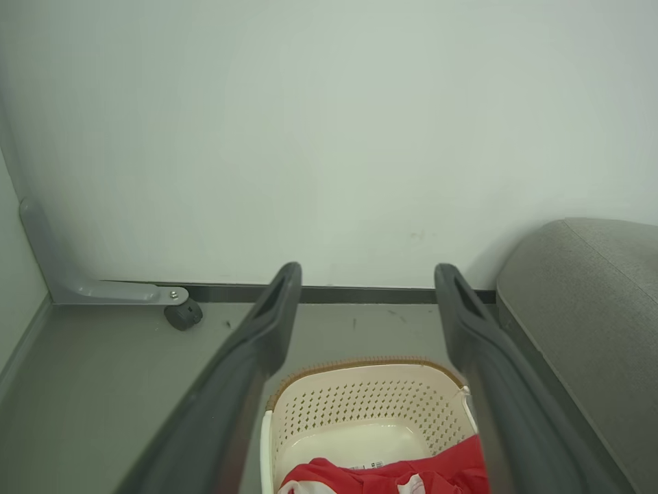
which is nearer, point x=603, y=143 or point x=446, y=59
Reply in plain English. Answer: Looking at point x=603, y=143 and point x=446, y=59, what sits nearer the lens is point x=446, y=59.
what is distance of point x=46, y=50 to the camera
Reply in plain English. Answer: The depth of point x=46, y=50 is 44.3 cm.
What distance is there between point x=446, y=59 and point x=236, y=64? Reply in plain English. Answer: A string stretched from point x=446, y=59 to point x=236, y=64 would measure 31.4 cm.
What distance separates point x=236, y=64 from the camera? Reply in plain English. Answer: Point x=236, y=64 lies at roughly 48.0 cm from the camera.
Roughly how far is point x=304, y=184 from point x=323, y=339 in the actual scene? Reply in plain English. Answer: Point x=304, y=184 and point x=323, y=339 are 32.9 cm apart.
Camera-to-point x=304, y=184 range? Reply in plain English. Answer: Measured from the camera, point x=304, y=184 is 60.3 cm away.
